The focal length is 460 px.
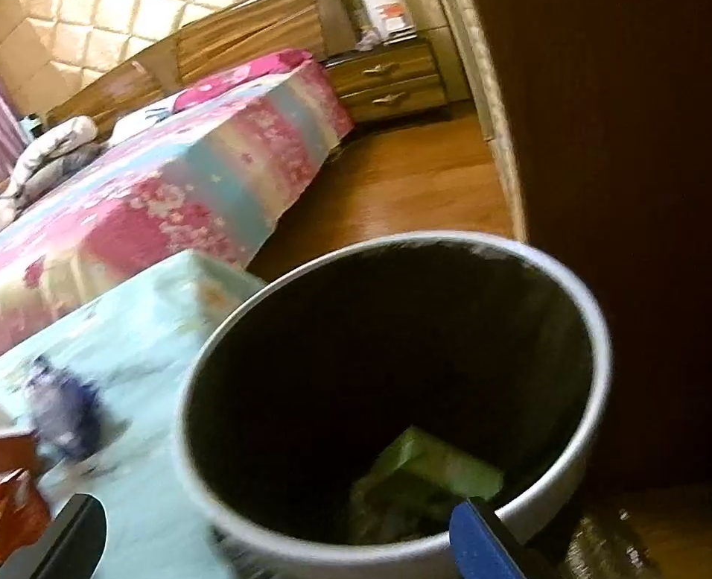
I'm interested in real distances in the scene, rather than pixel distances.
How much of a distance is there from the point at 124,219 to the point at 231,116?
571 millimetres

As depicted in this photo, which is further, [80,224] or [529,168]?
[80,224]

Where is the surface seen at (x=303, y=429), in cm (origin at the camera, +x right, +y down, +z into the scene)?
(-2.9, 8.0, 25.6)

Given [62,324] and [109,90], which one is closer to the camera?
[62,324]

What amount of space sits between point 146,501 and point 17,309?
2.314ft

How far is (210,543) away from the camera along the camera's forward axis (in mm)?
177

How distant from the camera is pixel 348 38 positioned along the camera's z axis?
1941 millimetres

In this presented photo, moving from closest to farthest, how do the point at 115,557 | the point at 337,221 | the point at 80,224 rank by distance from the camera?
the point at 115,557, the point at 80,224, the point at 337,221

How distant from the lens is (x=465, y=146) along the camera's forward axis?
173.3cm

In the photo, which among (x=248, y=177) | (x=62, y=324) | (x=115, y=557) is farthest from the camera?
(x=248, y=177)

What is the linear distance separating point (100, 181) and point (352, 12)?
151.4cm

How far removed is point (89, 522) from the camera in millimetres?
79

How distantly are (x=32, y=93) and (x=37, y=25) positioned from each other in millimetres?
493

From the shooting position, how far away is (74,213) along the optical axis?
0.840 m

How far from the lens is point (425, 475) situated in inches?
8.83

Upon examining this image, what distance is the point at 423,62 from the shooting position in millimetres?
1865

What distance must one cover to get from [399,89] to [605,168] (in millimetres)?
1834

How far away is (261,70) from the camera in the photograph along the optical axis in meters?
1.782

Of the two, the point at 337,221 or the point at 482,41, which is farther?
the point at 337,221

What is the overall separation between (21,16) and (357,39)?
2.095m

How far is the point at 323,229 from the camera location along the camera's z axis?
1481mm

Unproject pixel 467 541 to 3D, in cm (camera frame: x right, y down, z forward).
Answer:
(2.8, 5.6, 9.4)

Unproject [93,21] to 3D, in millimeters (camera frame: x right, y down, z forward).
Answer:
(-1383, -1649, 2055)
